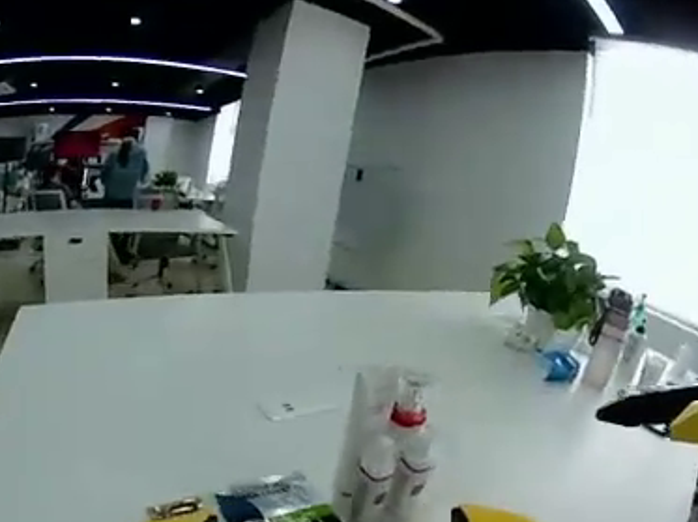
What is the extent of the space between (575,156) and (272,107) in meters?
2.017

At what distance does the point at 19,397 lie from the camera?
0.414 m

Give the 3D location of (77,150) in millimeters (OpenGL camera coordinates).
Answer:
(-3007, 1420, -3620)

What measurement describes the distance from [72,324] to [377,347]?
2.268 feet

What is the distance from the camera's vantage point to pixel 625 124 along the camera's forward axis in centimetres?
196.0

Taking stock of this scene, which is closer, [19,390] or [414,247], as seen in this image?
[19,390]

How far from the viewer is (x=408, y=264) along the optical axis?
3.263 m

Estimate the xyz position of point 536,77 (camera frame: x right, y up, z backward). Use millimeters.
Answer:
(1327, 1375, -2405)

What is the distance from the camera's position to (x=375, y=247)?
11.696 ft

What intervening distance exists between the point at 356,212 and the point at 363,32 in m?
1.686

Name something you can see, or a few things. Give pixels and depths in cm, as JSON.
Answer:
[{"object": "white counter", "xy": [161, 406], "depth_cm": 49.6}]

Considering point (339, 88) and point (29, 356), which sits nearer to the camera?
point (29, 356)

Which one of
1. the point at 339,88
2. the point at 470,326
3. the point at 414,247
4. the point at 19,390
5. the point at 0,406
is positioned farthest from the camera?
the point at 414,247

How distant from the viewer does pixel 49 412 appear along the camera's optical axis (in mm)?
409

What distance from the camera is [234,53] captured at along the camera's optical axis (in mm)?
4086

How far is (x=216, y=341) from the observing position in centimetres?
75.2

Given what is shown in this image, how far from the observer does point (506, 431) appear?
1.970 feet

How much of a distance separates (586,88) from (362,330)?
2.386 metres
